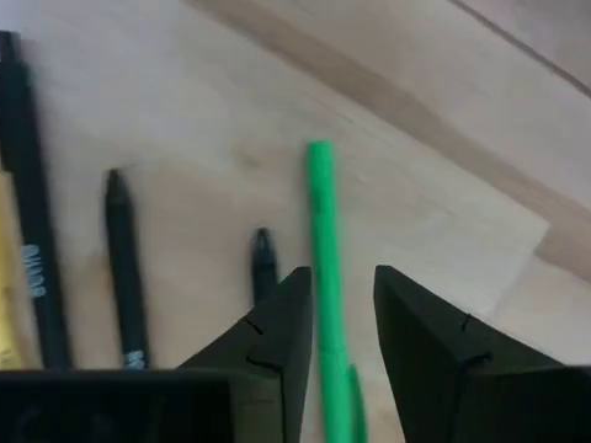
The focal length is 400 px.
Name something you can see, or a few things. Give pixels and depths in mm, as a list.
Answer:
- green pen [323,234]: 142 mm

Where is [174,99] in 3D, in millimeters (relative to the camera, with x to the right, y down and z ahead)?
(-40, -40, 133)

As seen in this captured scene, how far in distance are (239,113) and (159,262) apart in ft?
0.195

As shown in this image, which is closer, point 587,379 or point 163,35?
point 587,379

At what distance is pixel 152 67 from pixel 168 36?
0.011m

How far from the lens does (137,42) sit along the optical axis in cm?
12.9

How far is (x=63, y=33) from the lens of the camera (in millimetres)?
128

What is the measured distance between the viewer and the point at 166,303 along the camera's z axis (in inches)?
5.83

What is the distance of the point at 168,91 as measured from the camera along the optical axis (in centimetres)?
13.3

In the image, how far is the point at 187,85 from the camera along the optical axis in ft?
0.435

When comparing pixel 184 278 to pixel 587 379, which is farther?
pixel 184 278

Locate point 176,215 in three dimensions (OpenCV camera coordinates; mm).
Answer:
(-41, -2, 142)

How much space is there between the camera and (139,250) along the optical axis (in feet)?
0.471

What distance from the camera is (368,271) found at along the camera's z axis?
148 millimetres

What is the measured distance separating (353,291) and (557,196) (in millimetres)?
83

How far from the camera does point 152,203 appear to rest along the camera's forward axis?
140 millimetres

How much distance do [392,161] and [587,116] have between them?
7.3 cm

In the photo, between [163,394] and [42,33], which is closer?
[163,394]
